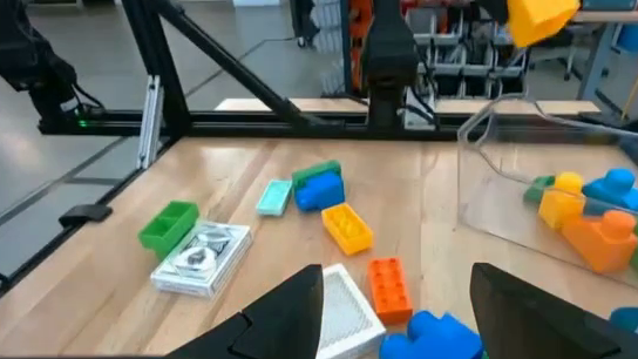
Suppose the picture is mirrored left-to-right. Is the green brick near (x=163, y=232) then to the left or right of the orange brick near (x=389, y=297)? Right.
Which edge should a side-to-side scan start from, left or right, if the orange brick near (x=389, y=297) is meant to come after the green brick near (x=163, y=232)? Left.
Making a collage where they overlap and the real depth order is kept, which of the blue brick near (x=429, y=358) or the green brick near (x=163, y=232) goes in front? The blue brick.
